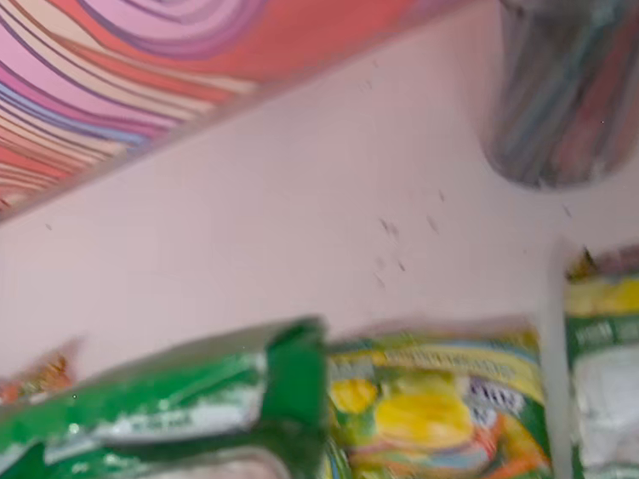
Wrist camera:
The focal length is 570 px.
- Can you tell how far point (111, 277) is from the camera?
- 50.2 centimeters
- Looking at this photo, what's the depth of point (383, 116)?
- 50.7 centimeters
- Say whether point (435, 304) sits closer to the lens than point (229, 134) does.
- yep
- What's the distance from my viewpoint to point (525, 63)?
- 38.2 centimeters
